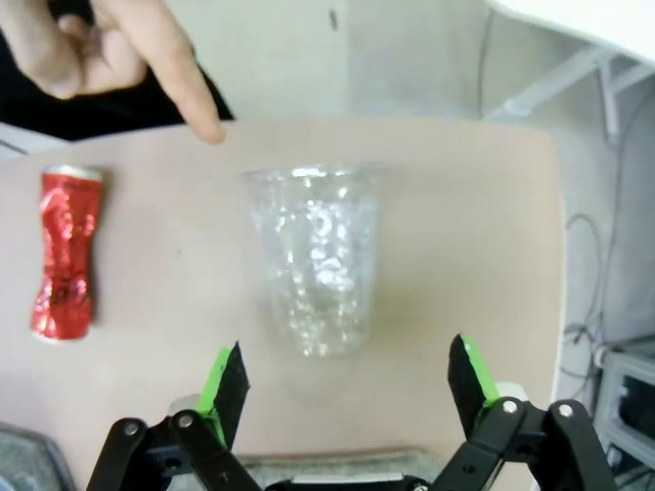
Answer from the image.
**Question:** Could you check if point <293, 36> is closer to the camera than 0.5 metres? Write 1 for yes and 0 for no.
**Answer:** 0

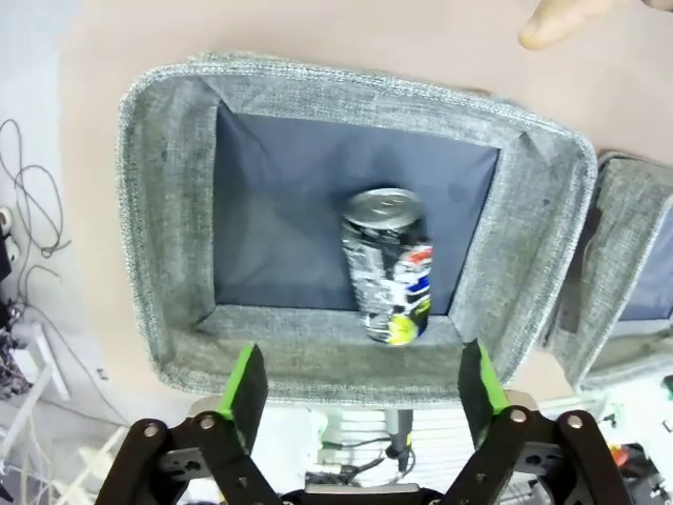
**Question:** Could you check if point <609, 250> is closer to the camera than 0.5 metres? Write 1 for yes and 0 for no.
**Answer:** 1

